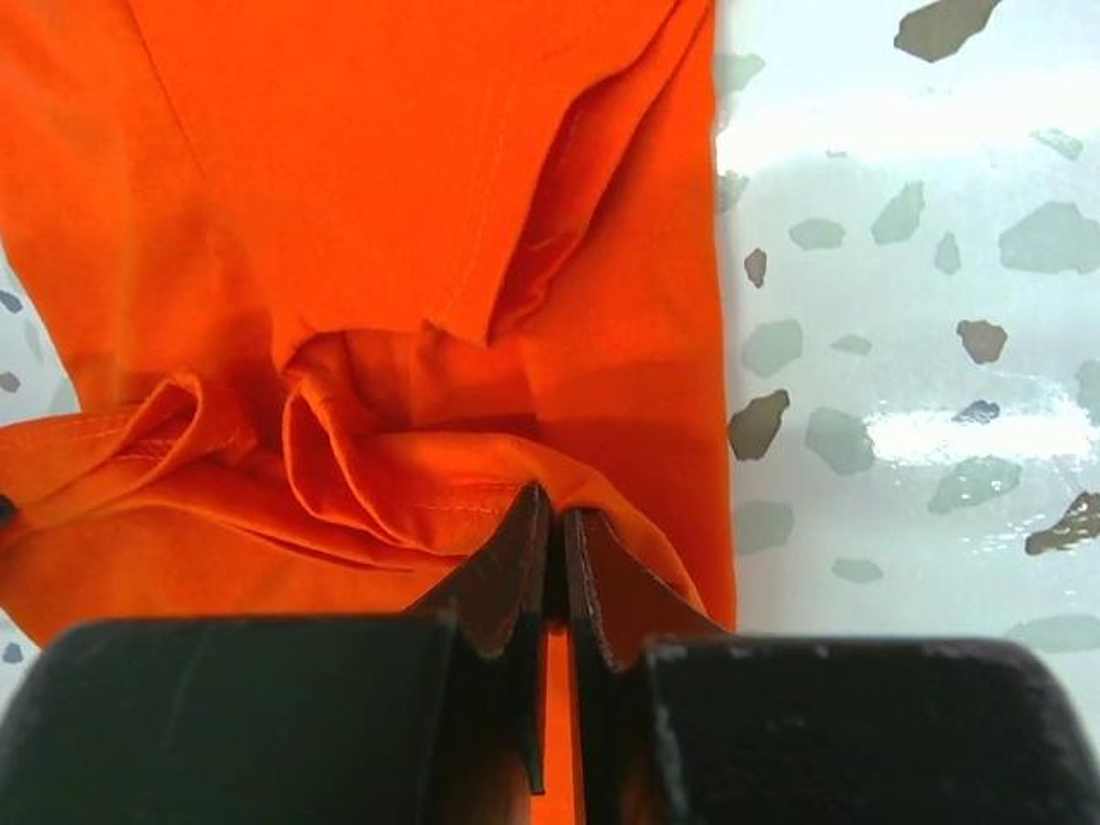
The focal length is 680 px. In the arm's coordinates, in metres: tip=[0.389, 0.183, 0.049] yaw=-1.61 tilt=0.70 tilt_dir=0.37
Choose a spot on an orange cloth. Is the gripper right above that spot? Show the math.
Orange cloth: pixel (365, 265)
Spot straight below the gripper: (588, 471)
Gap right in the picture ≈ -0.056 m
Gap up in the picture ≈ 0.051 m
Picture right, in the arm's axes = (cos(yaw), sin(yaw)) = (cos(-1.61), sin(-1.61)) = (-0.039, -0.999)
Picture up, in the arm's axes = (-sin(yaw), cos(yaw)) = (0.999, -0.039)
Move = gap right × picture right + gap up × picture up = -0.056 × (-0.039, -0.999) + 0.051 × (0.999, -0.039) = (0.053, 0.054) m
New position = tip + move = (0.389, 0.183) + (0.053, 0.054) = (0.442, 0.237) m
Distance to move = √(0.053² + 0.054²) = 0.076 m
Lined up (within 0.02 m)? 0.076 ≥ 0.02, so no
